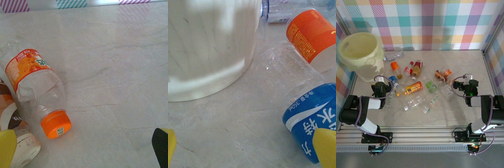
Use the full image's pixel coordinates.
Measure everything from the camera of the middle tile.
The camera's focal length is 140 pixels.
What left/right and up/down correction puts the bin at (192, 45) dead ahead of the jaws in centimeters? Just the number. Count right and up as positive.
-4.4, +5.1

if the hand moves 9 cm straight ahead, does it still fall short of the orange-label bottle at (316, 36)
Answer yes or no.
yes

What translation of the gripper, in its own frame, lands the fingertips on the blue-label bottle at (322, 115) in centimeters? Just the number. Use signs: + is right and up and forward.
+5.9, +0.6, +1.3

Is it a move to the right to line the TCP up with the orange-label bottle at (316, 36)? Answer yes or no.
yes

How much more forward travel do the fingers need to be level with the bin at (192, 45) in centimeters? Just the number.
5.2

